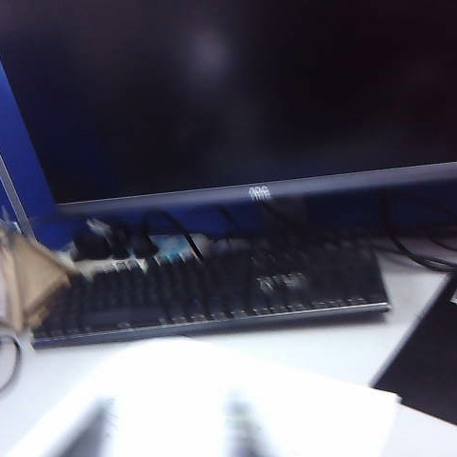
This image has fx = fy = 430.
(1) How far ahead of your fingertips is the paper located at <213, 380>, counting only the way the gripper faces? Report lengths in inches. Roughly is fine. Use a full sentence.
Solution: The paper located at <213, 380> lies ahead of the gripper tips, along the gripper axis, by 9 inches.
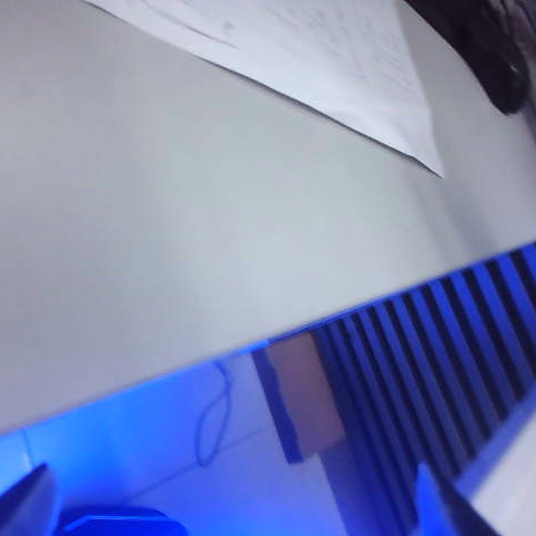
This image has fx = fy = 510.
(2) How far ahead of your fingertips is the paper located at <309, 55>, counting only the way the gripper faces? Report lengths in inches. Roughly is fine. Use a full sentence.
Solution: The paper located at <309, 55> lies ahead of the gripper tips, along the gripper axis, by 10 inches.
